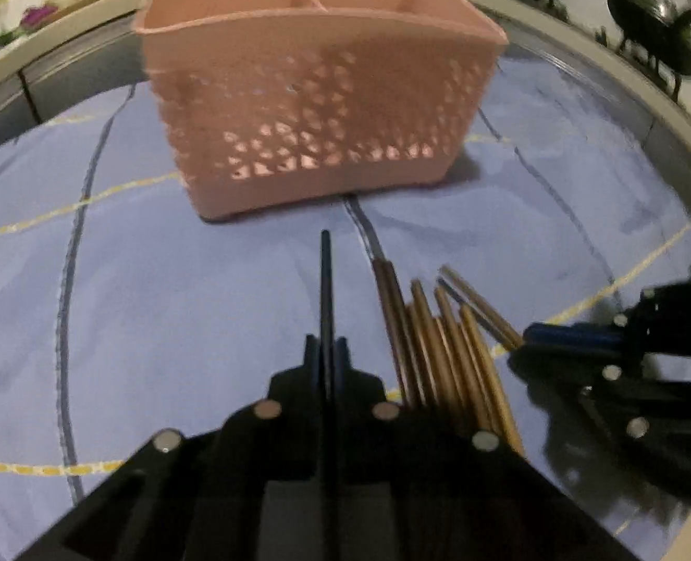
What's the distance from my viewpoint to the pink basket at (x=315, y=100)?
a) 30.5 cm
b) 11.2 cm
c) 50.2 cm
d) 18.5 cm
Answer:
b
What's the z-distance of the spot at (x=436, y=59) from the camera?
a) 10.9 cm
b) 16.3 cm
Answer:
a
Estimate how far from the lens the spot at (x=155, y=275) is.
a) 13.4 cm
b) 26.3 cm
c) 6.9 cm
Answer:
a
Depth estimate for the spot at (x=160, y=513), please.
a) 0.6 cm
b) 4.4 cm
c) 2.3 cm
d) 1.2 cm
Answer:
b
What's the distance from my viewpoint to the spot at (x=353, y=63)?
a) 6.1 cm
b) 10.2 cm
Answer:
b
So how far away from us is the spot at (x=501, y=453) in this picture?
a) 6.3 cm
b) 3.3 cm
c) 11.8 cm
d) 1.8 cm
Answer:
a
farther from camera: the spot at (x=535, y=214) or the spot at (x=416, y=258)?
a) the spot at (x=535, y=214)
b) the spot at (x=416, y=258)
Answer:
a
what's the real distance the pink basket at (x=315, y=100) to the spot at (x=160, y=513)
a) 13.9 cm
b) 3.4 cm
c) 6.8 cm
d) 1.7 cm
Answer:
a
